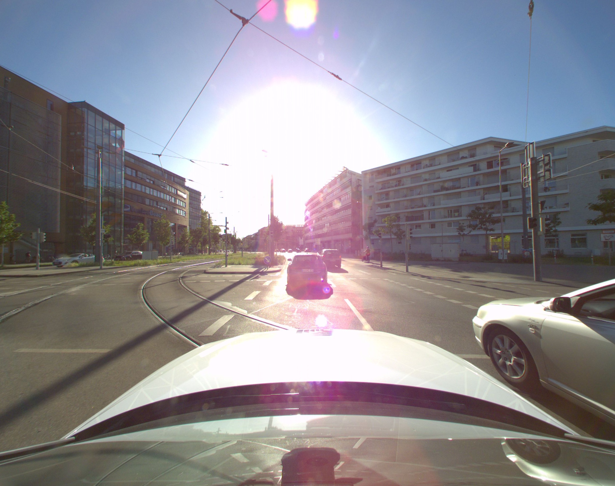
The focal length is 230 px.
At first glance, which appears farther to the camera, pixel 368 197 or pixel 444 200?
pixel 368 197

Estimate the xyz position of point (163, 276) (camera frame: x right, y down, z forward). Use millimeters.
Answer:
(-9634, 2212, 14921)

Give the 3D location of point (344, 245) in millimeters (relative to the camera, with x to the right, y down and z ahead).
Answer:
(10158, 1359, 71703)

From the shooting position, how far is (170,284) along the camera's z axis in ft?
35.3

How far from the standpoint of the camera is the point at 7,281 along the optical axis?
13.0m

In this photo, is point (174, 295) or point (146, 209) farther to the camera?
point (146, 209)

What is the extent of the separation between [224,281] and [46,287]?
7.67 meters

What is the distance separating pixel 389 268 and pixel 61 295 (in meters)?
20.2

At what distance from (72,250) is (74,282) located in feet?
142

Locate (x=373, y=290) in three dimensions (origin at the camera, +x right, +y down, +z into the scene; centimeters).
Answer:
(233, 180, 865)

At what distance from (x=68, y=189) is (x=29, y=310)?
54.6 m

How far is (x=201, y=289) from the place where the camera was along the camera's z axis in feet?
29.5

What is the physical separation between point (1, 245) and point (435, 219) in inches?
2523

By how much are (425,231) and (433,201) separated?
6268 millimetres

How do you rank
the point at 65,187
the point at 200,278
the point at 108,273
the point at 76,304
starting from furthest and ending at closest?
1. the point at 65,187
2. the point at 108,273
3. the point at 200,278
4. the point at 76,304

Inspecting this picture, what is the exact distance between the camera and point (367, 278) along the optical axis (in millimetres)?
12818

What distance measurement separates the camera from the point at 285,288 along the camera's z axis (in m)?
9.45

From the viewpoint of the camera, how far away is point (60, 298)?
7701 mm

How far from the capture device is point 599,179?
33.7 meters

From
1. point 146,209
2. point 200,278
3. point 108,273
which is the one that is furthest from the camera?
point 146,209

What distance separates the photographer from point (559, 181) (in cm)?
3641

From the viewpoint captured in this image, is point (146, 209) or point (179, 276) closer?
point (179, 276)

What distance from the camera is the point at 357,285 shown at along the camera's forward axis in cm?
992
